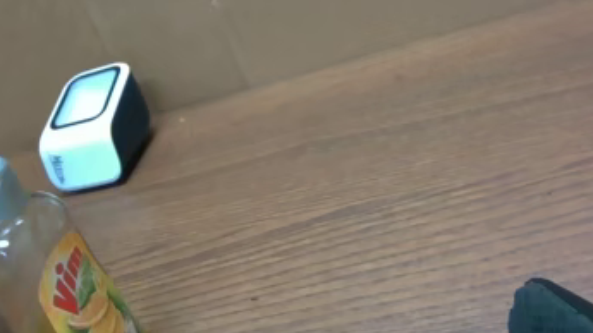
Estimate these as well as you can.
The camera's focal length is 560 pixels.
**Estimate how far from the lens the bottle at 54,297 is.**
28.0 cm

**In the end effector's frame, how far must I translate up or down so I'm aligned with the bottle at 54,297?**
13.6 cm down

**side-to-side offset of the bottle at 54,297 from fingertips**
9.8 cm to the left

